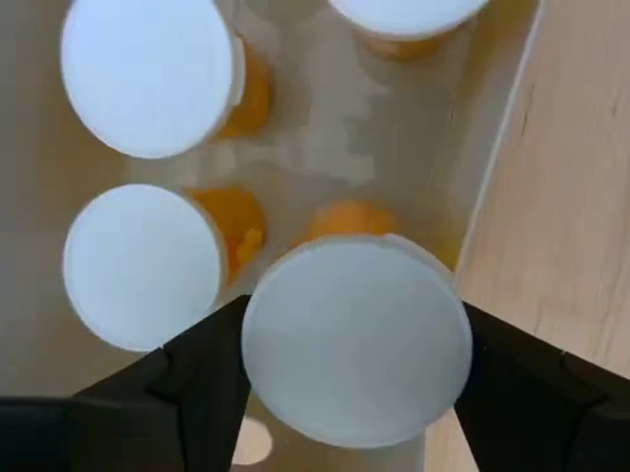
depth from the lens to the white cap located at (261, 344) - 0.08 m
